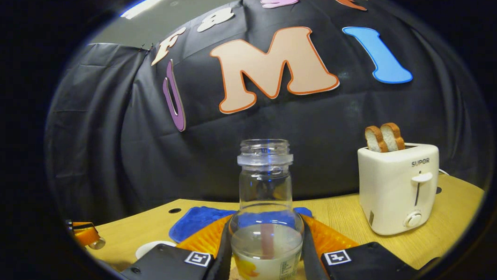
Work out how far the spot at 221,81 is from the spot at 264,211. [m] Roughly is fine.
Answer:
0.49
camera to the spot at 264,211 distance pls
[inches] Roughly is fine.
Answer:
4
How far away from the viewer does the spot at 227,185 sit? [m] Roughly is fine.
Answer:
0.53
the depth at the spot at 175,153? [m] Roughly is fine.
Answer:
0.62
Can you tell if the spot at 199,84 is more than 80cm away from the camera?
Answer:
no
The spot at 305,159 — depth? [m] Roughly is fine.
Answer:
0.40
